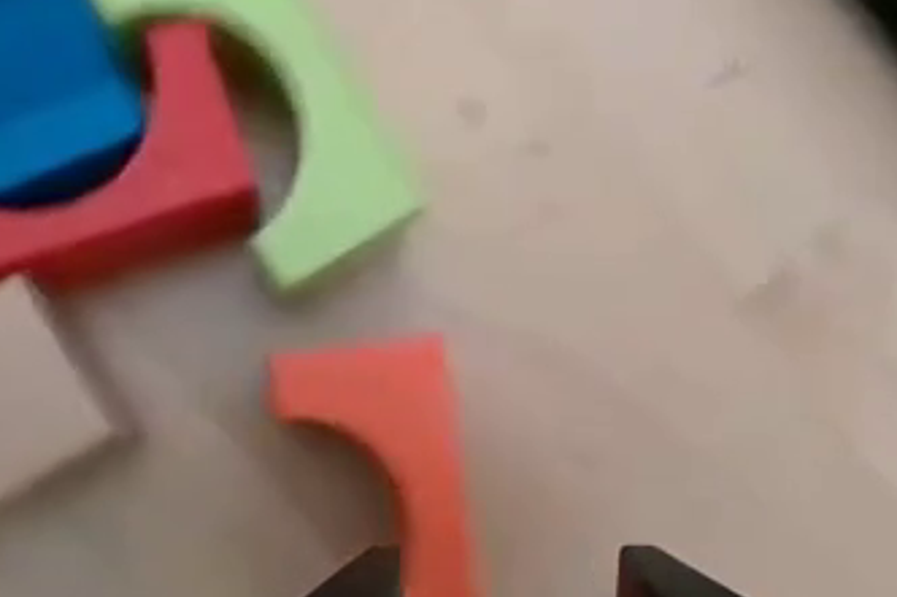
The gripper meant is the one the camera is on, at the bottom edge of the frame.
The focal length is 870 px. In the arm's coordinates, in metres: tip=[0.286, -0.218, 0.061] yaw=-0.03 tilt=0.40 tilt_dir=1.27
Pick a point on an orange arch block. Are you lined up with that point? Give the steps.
Orange arch block: at (371, 393)
Where the gripper would land: (463, 541)
Gap right in the image ≈ -0.016 m
Gap up in the image ≈ 0.025 m
Image right, in the arm's axes = (cos(yaw), sin(yaw)) = (cos(-0.03), sin(-0.03)) = (1.000, -0.030)
Image up, in the arm's axes = (-sin(yaw), cos(yaw)) = (0.030, 1.000)
Move = gap right × image right + gap up × image up = -0.016 × (1.000, -0.030) + 0.025 × (0.030, 1.000) = (-0.015, 0.025) m
New position = tip + move = (0.286, -0.218) + (-0.015, 0.025) = (0.271, -0.193) m
Distance to move = √((-0.015)² + 0.025²) = 0.029 m
Lined up (within 0.02 m)? 0.029 ≥ 0.02, so no
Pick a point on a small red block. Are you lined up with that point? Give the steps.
Small red block: at (179, 203)
Where the gripper would land: (463, 541)
Gap right in the image ≈ -0.047 m
Gap up in the image ≈ 0.055 m
Image right, in the arm's axes = (cos(yaw), sin(yaw)) = (cos(-0.03), sin(-0.03)) = (1.000, -0.030)
Image up, in the arm's axes = (-sin(yaw), cos(yaw)) = (0.030, 1.000)
Move = gap right × image right + gap up × image up = -0.047 × (1.000, -0.030) + 0.055 × (0.030, 1.000) = (-0.045, 0.056) m
New position = tip + move = (0.286, -0.218) + (-0.045, 0.056) = (0.241, -0.162) m
Distance to move = √((-0.045)² + 0.056²) = 0.072 m
Lined up (within 0.02 m)? 0.072 ≥ 0.02, so no
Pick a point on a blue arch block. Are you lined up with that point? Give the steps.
Blue arch block: at (17, 44)
Where the gripper would land: (463, 541)
Gap right in the image ≈ -0.073 m
Gap up in the image ≈ 0.080 m
Image right, in the arm's axes = (cos(yaw), sin(yaw)) = (cos(-0.03), sin(-0.03)) = (1.000, -0.030)
Image up, in the arm's axes = (-sin(yaw), cos(yaw)) = (0.030, 1.000)
Move = gap right × image right + gap up × image up = -0.073 × (1.000, -0.030) + 0.080 × (0.030, 1.000) = (-0.071, 0.082) m
New position = tip + move = (0.286, -0.218) + (-0.071, 0.082) = (0.215, -0.136) m
Distance to move = √((-0.071)² + 0.082²) = 0.108 m
Lined up (within 0.02 m)? 0.108 ≥ 0.02, so no
